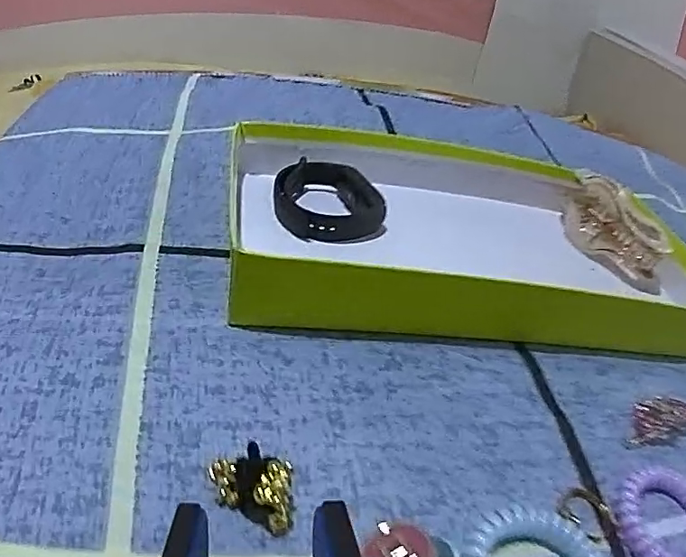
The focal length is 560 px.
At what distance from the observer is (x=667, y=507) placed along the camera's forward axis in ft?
0.577

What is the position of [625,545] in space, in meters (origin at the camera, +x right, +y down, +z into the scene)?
(0.102, 0.086, 0.159)

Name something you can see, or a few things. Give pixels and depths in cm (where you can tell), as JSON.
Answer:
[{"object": "green box", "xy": [447, 302], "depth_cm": 21.8}, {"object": "pink beaded clip", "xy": [663, 420], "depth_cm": 20.9}, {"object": "gold-and-black ornament", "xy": [254, 483], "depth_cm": 14.5}, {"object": "purple coil ring", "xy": [672, 528]}, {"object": "black band", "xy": [331, 200]}]

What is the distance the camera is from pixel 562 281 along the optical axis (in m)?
0.294

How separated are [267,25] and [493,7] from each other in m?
0.604

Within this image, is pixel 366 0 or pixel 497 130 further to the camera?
pixel 366 0

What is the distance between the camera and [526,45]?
141.5 cm

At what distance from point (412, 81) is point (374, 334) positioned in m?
1.381

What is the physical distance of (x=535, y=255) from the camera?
0.310 metres

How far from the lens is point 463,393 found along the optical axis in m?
0.206

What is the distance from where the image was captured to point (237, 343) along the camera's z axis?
0.205 metres

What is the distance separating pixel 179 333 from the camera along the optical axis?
0.205 meters

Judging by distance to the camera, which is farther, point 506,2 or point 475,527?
point 506,2

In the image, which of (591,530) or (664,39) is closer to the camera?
(591,530)

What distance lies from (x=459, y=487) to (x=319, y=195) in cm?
19.3

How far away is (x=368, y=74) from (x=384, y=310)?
135.4 cm

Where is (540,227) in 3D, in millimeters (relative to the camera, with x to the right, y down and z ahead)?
(128, -37, 345)

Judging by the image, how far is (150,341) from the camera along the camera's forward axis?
0.649 ft
